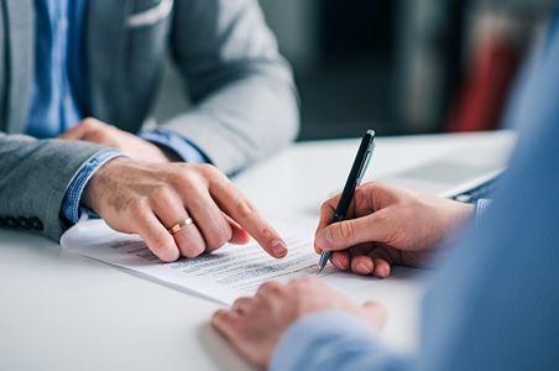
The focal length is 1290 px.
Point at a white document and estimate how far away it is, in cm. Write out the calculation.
Pixel: (199, 270)
Edges: (63, 247), (328, 272)
Size in pixels = √((328 − 63)² + (272 − 247)²) = 266 px
True size ≈ 23.6 cm
Distance from the camera = focal length × true size / size in pixels = 1290 × 23.6 / 266 = 114.5 cm
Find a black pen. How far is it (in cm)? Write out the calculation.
Pixel: (351, 186)
Edges: (317, 273), (372, 130)
Size in pixels = √((372 − 317)² + (273 − 130)²) = 153 px
True size ≈ 13.5 cm
Distance from the camera = focal length × true size / size in pixels = 1290 × 13.5 / 153 = 113.8 cm
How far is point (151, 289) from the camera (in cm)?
108.6
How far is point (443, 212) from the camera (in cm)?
112.8
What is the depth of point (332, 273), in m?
1.121
